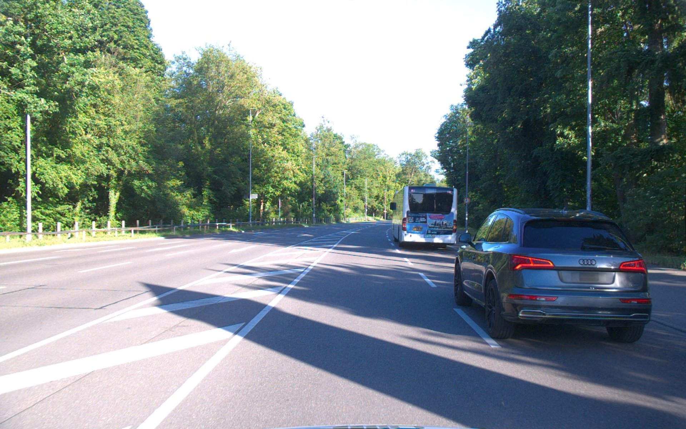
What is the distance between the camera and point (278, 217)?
7582 cm

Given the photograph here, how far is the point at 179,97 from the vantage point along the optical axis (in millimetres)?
56308

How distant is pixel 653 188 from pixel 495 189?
29602 millimetres

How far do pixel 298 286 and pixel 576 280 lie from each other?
24.0 feet

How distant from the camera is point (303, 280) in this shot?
13767 mm

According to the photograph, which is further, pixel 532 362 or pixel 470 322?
pixel 470 322

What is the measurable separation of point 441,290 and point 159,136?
31.2 m

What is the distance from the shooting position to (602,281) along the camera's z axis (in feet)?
20.3

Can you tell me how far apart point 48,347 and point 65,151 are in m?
32.3

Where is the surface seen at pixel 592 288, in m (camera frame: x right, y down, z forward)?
(2.61, 0.79, 6.18)

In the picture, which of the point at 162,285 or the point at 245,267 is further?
the point at 245,267

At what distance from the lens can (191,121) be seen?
56.4 m

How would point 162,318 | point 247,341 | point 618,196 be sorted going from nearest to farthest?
point 247,341 → point 162,318 → point 618,196

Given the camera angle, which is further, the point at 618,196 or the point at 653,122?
the point at 618,196

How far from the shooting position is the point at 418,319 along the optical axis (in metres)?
8.86

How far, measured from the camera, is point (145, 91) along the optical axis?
135ft

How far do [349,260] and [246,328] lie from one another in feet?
41.7

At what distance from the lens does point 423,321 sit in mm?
8726

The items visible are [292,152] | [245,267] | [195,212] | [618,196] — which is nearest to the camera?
[245,267]

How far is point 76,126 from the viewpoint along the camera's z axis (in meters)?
31.7

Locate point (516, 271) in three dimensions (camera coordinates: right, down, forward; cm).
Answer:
(192, 65, 658)

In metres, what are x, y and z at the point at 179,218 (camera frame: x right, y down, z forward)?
(-14.30, 0.61, 48.89)

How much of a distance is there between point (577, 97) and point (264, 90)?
43.7 m
